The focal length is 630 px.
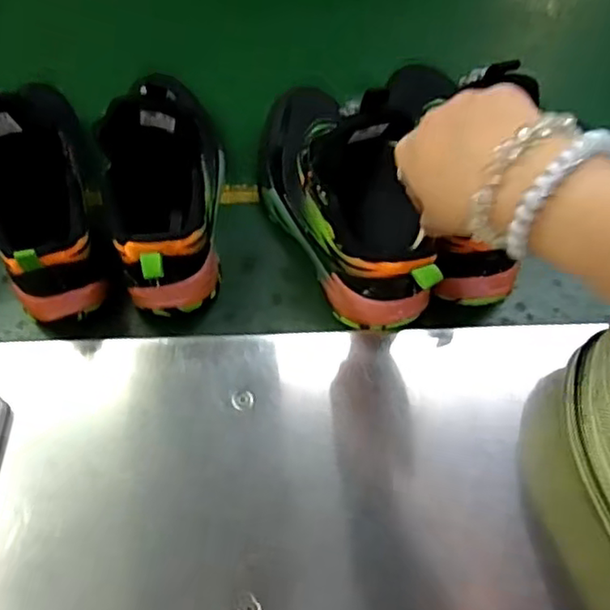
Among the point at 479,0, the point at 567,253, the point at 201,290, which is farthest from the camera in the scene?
the point at 479,0

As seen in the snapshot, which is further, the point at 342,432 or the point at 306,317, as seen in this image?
the point at 342,432

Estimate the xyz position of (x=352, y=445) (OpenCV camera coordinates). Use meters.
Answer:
(0.051, 0.161, 0.727)

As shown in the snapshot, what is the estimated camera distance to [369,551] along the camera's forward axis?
70.8 centimetres

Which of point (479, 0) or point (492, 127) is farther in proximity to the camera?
point (479, 0)

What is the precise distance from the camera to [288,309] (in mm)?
569

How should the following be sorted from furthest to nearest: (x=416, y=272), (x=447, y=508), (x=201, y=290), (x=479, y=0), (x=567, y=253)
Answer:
(x=479, y=0)
(x=447, y=508)
(x=201, y=290)
(x=416, y=272)
(x=567, y=253)

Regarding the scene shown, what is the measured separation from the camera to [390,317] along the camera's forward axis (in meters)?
0.539

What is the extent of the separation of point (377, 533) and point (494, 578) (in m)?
0.124

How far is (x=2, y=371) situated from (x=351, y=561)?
1.564ft

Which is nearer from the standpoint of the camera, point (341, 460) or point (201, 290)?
point (201, 290)

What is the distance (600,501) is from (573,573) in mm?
102

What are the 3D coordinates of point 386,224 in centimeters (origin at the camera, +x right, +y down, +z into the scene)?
(5.7, -5.8, 47.8)

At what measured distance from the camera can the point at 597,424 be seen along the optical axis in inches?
18.58

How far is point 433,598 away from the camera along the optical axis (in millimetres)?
682

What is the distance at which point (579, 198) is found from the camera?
298 millimetres

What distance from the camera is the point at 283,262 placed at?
59.5 cm

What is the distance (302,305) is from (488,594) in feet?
1.180

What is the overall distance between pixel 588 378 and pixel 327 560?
1.217ft

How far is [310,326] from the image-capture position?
1.837ft

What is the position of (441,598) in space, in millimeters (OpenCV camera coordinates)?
(141, 310, 678)

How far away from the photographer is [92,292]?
0.523 metres

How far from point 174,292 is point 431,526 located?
0.391 m
